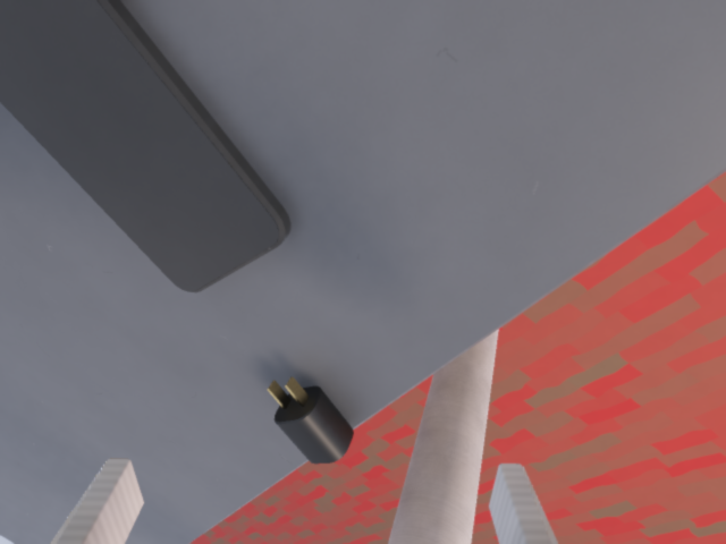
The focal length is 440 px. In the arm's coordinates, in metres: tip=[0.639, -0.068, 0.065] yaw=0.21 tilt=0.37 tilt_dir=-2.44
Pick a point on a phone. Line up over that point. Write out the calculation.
Phone: pixel (135, 137)
Going straight down, the gripper lands at: (387, 319)
Error right in the image ≈ -0.100 m
Error up in the image ≈ 0.066 m
Image right, in the arm's axes = (cos(yaw), sin(yaw)) = (cos(0.21), sin(0.21)) = (0.978, 0.208)
Image up, in the arm's axes = (-sin(yaw), cos(yaw)) = (-0.208, 0.978)
Move = error right · image right + error up · image up = -0.100 · (0.978, 0.208) + 0.066 · (-0.208, 0.978) = (-0.112, 0.044) m
New position = tip + move = (0.639, -0.068) + (-0.112, 0.044) = (0.527, -0.024) m
Length of the move = √((-0.112)² + 0.044²) = 0.120 m
Lined up to begin with (within 0.02 m)? 0.120 ≥ 0.02, so no
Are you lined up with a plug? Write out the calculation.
Plug: pixel (311, 422)
Going straight down, the gripper lands at: (387, 319)
Error right in the image ≈ -0.029 m
Error up in the image ≈ -0.059 m
Image right, in the arm's axes = (cos(yaw), sin(yaw)) = (cos(0.21), sin(0.21)) = (0.978, 0.208)
Image up, in the arm's axes = (-sin(yaw), cos(yaw)) = (-0.208, 0.978)
Move = error right · image right + error up · image up = -0.029 · (0.978, 0.208) + (-0.059) · (-0.208, 0.978) = (-0.016, -0.064) m
New position = tip + move = (0.639, -0.068) + (-0.016, -0.064) = (0.623, -0.132) m
Length of the move = √((-0.016)² + (-0.064)²) = 0.066 m
Lined up (within 0.02 m)? 0.066 ≥ 0.02, so no
